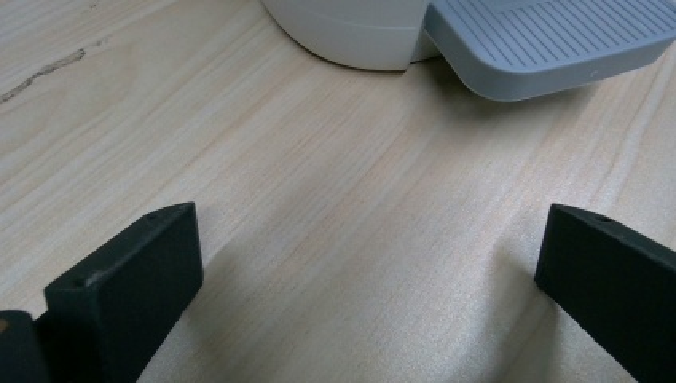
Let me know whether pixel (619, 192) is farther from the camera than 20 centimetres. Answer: No
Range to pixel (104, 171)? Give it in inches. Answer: 4.4 inches
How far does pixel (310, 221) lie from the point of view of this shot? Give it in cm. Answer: 10.5 centimetres
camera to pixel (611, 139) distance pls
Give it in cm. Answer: 11.8 centimetres
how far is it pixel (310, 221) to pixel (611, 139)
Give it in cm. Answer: 10.6 centimetres
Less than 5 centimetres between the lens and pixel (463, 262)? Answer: No
